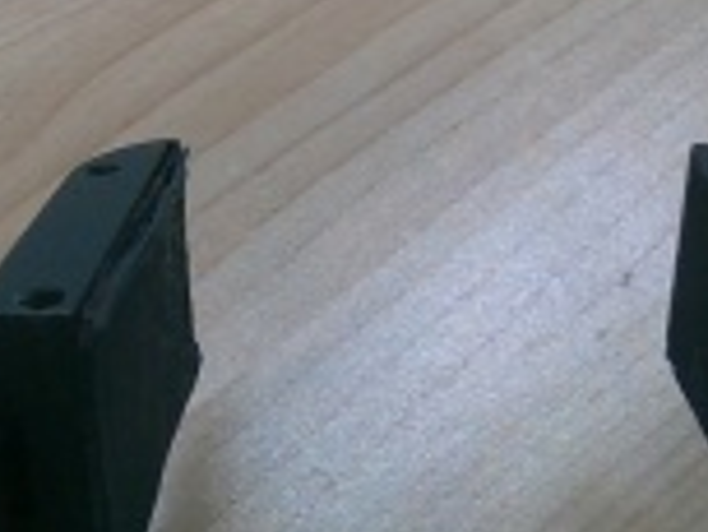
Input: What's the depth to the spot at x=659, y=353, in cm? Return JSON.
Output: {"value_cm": 13.1}
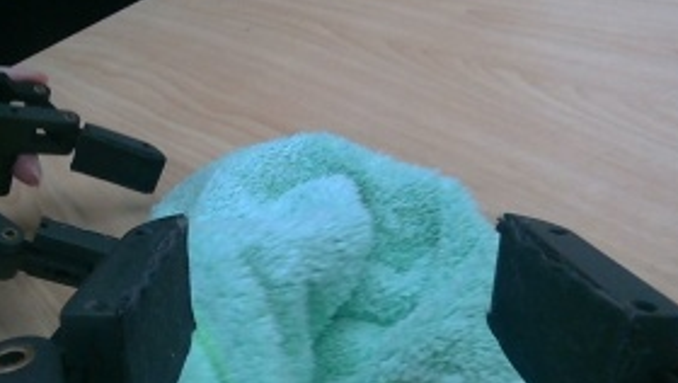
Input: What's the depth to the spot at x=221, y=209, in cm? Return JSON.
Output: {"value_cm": 18.5}
